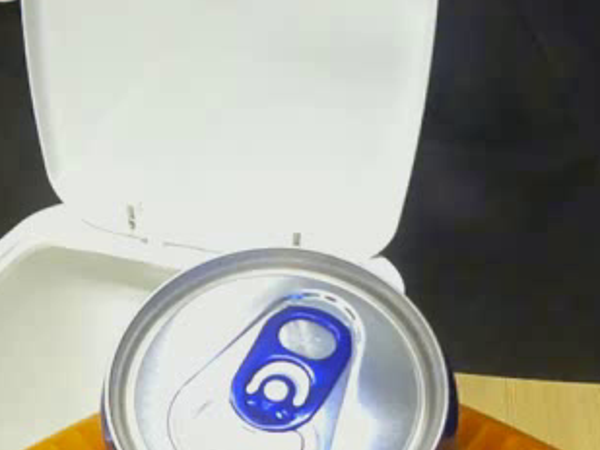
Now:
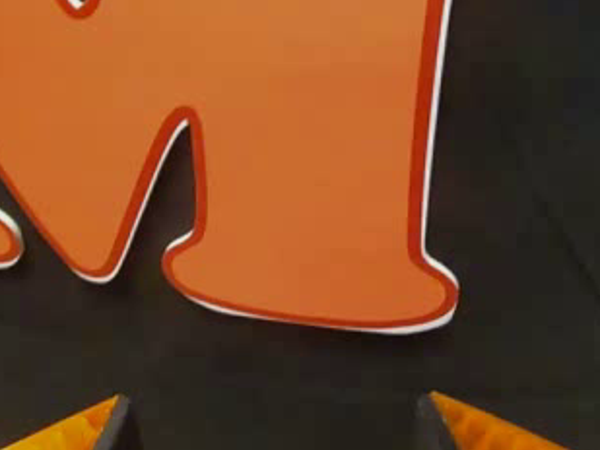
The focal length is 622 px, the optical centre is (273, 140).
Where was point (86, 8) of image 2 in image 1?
out of view
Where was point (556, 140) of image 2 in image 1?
out of view
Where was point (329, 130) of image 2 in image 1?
out of view
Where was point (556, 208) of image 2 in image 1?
out of view
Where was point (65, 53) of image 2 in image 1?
out of view
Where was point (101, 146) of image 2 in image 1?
out of view
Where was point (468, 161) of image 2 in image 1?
out of view
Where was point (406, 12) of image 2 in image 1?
out of view
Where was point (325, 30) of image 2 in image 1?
out of view
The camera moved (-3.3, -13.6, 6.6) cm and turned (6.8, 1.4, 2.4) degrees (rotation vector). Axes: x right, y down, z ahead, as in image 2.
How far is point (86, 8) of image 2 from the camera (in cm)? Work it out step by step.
Match in image 1: out of view, so can't triangulate
Depth by eye ≈ 23.7 cm
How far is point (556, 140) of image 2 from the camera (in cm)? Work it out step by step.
Match in image 1: out of view, so can't triangulate
Depth by eye ≈ 23.8 cm
